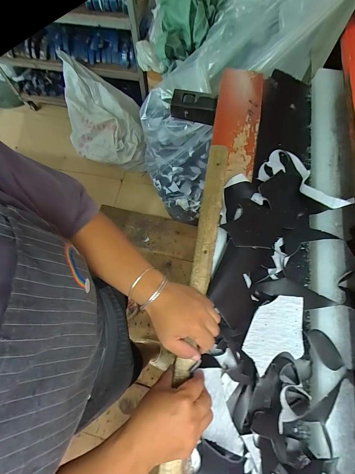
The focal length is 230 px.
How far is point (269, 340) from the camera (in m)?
0.41
